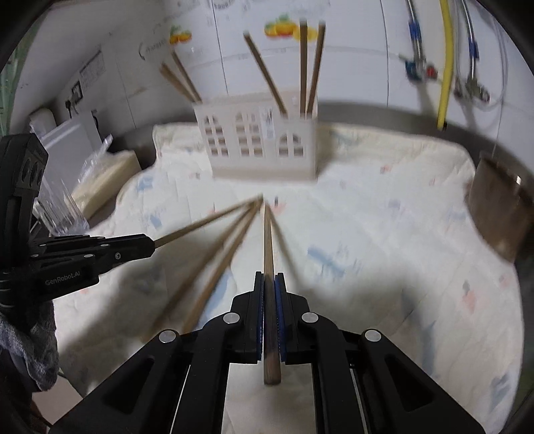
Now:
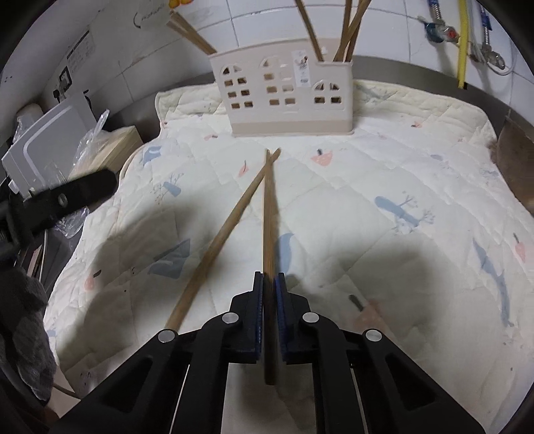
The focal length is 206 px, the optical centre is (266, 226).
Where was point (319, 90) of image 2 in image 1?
[283, 143]
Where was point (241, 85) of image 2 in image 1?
[218, 134]
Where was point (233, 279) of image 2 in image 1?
[184, 300]
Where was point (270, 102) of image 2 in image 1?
[242, 151]
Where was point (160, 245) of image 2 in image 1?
[140, 268]
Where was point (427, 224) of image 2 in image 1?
[353, 273]
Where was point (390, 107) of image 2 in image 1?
[362, 151]
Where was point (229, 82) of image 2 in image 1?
[208, 130]
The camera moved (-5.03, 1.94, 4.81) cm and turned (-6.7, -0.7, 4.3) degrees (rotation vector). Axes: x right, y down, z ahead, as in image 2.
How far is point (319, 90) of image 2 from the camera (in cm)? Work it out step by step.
In image 1: (283, 143)
Lens distortion: too large to triangulate
Depth by eye ≈ 21.6 cm
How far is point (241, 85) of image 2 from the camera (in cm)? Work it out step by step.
In image 1: (218, 134)
Lens distortion: too large to triangulate
Depth by eye ≈ 23.5 cm
